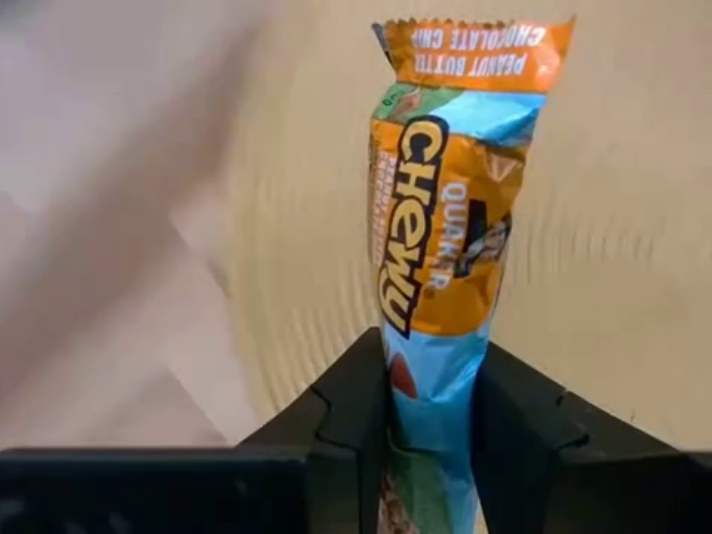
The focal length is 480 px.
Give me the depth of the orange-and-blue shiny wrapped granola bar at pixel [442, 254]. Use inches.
~2.8in
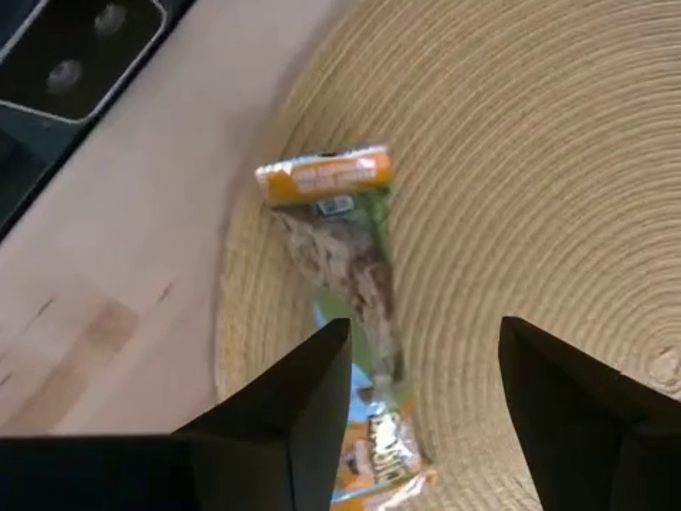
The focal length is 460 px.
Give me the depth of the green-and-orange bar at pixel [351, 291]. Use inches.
~5.9in
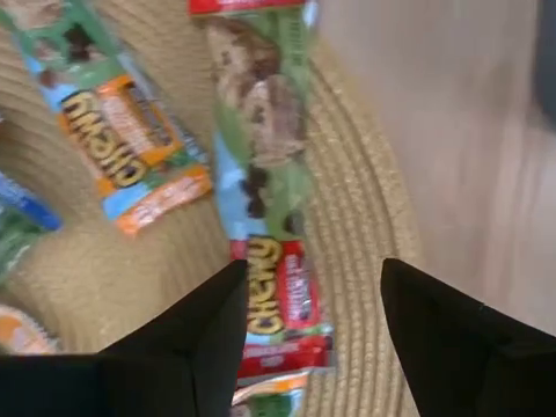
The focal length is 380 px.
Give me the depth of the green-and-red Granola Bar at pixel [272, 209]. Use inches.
~5.2in
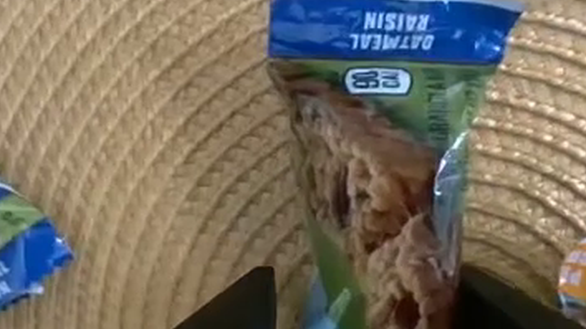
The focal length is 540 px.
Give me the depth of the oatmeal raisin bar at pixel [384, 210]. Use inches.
~3.4in
